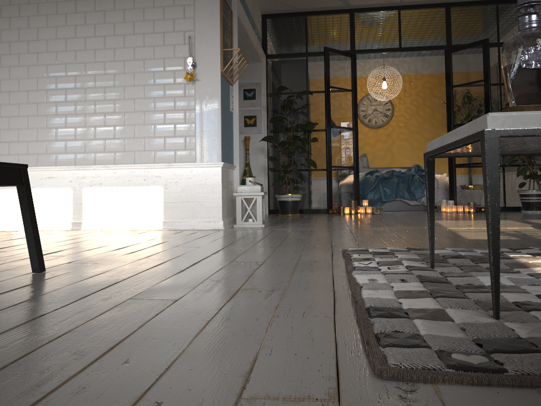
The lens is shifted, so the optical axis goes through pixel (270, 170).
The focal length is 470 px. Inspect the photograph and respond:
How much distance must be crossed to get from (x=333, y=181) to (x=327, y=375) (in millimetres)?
5667

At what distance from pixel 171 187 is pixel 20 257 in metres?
1.82

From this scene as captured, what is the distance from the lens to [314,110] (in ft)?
22.6

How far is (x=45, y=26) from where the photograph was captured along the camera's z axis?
442cm

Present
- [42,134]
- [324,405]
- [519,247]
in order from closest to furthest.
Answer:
[324,405]
[519,247]
[42,134]

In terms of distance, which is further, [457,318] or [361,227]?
[361,227]

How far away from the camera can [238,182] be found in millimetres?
4721

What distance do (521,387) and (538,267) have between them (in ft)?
3.90

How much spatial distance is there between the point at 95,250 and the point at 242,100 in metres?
4.45

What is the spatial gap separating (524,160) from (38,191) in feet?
18.8

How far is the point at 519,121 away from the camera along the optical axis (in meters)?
1.12

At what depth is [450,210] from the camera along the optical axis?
6.30 m

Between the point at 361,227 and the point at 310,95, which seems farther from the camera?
the point at 310,95

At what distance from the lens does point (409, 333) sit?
1.00 meters

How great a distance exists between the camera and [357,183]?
6730 mm

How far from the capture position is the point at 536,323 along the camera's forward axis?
1066 mm

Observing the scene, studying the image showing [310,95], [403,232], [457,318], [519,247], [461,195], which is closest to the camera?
[457,318]

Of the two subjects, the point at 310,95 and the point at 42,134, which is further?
the point at 310,95

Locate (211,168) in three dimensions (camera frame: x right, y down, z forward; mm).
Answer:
(-528, -19, 4186)

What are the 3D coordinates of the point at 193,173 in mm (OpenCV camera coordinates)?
(-692, 24, 4205)

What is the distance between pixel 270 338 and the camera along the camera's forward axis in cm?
104

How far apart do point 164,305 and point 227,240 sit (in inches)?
70.9

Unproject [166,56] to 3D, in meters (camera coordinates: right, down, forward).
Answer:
(-0.95, -1.04, 4.26)
